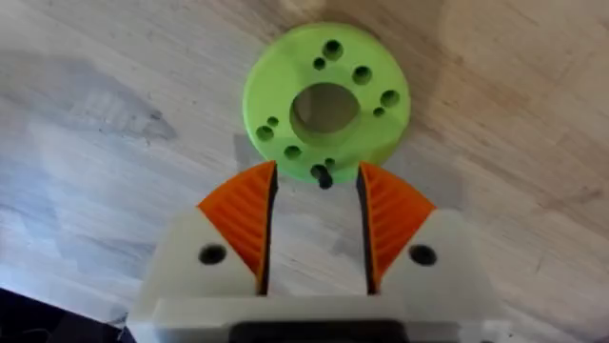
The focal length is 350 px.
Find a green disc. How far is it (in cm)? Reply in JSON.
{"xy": [326, 52], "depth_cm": 17.2}
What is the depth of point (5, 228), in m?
0.276
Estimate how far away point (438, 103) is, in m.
0.200
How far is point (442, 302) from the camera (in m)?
0.099
